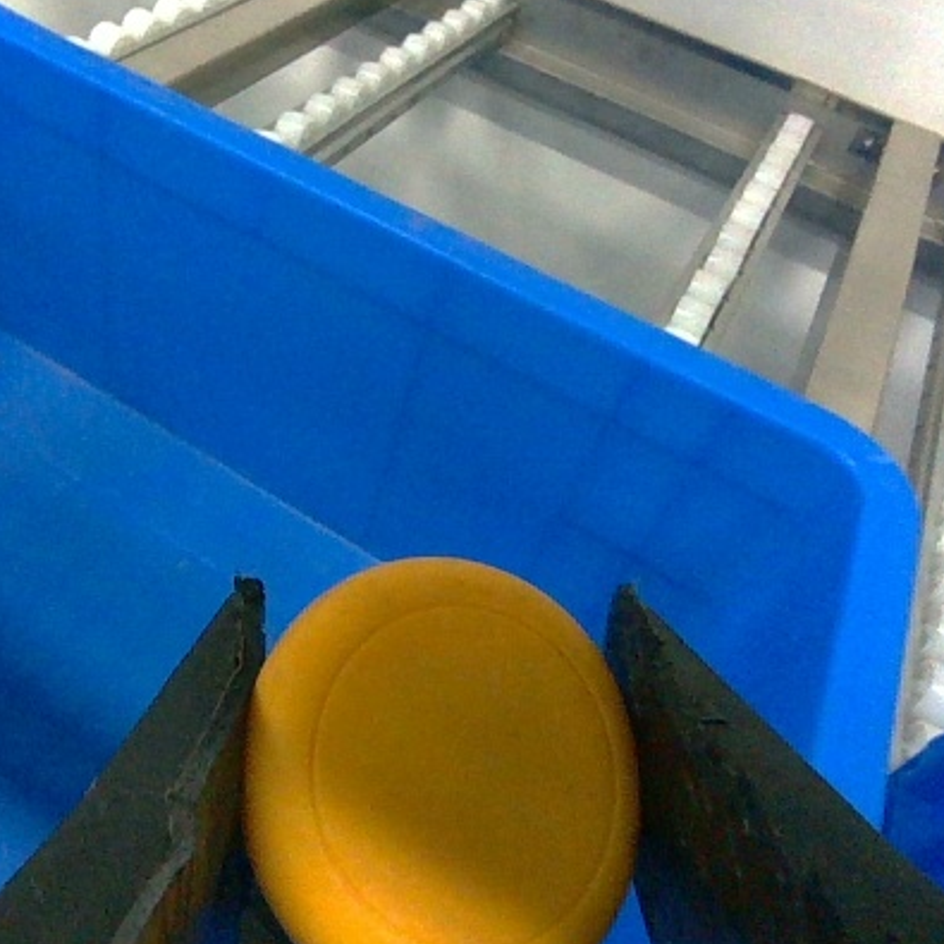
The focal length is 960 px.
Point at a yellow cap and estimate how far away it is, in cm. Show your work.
Location: (443, 773)
Endpoints: (247, 761), (634, 761)
Size in the image = 634 − 247 = 387 px
True size ≈ 3.3 cm
Distance = focal length × true size / size in the image = 960 × 3.3 / 387 = 8.2 cm
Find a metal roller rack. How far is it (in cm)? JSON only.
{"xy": [715, 127], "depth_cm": 84.1}
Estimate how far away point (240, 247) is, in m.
0.331
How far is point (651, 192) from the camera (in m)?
0.891
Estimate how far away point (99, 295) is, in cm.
39.2
